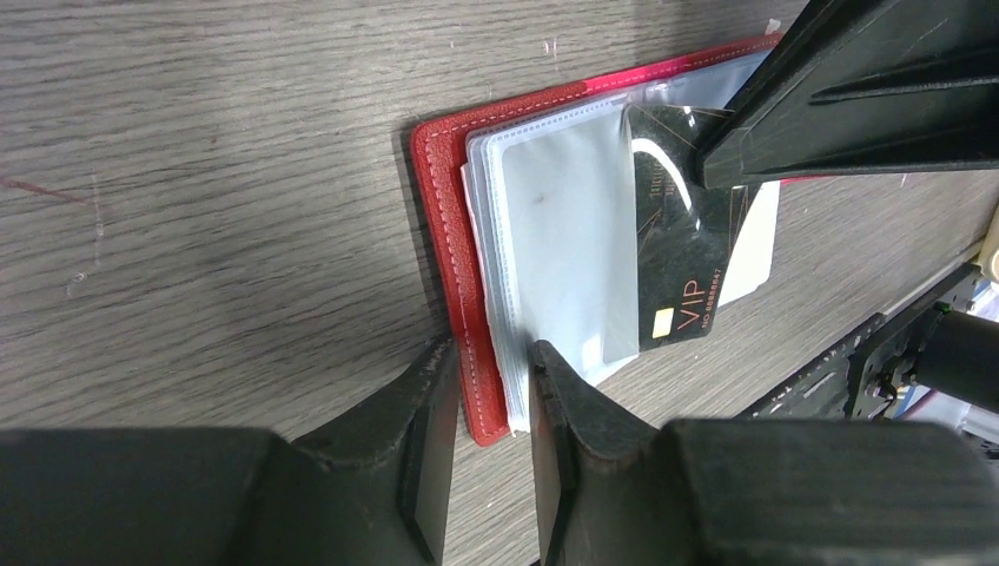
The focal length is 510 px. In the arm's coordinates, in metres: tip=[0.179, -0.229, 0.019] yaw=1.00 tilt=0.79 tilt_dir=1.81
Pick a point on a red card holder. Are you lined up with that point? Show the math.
Red card holder: pixel (435, 146)
Where the gripper would land if lowered vertically: (490, 347)
Offset right in the image ≈ -0.015 m
Offset up in the image ≈ 0.057 m
Image right, in the arm's axes = (cos(yaw), sin(yaw)) = (cos(1.00), sin(1.00)) = (0.540, 0.841)
Image up, in the arm's axes = (-sin(yaw), cos(yaw)) = (-0.841, 0.540)
Move = offset right × image right + offset up × image up = -0.015 × (0.540, 0.841) + 0.057 × (-0.841, 0.540) = (-0.056, 0.018) m
New position = tip + move = (0.179, -0.229) + (-0.056, 0.018) = (0.123, -0.211) m
Length of the move = √((-0.056)² + 0.018²) = 0.059 m
Lined up (within 0.02 m)? 0.059 ≥ 0.02, so no
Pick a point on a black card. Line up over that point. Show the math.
Black card: pixel (692, 217)
Where the gripper would land if lowered vertically: (490, 347)
Offset right in the image ≈ 0.072 m
Offset up in the image ≈ 0.032 m
Image right, in the arm's axes = (cos(yaw), sin(yaw)) = (cos(1.00), sin(1.00)) = (0.540, 0.841)
Image up, in the arm's axes = (-sin(yaw), cos(yaw)) = (-0.841, 0.540)
Move = offset right × image right + offset up × image up = 0.072 × (0.540, 0.841) + 0.032 × (-0.841, 0.540) = (0.012, 0.078) m
New position = tip + move = (0.179, -0.229) + (0.012, 0.078) = (0.191, -0.151) m
Length of the move = √(0.012² + 0.078²) = 0.079 m
Lined up before the move (within 0.02 m)? 0.079 ≥ 0.02, so no
